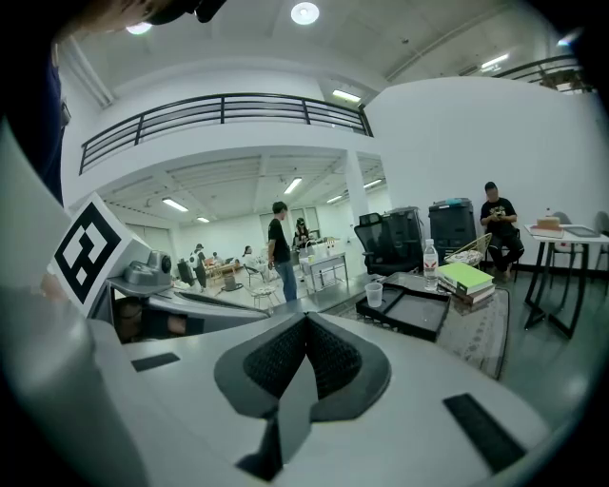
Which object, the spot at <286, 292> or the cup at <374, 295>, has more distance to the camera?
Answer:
The spot at <286, 292>.
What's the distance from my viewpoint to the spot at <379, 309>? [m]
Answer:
0.525 m.
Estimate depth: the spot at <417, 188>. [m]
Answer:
2.459 m.
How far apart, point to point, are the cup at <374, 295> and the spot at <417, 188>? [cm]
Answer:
309.3 cm.
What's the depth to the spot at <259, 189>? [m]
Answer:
4.340 m.
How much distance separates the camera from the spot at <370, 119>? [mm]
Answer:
2933 mm.
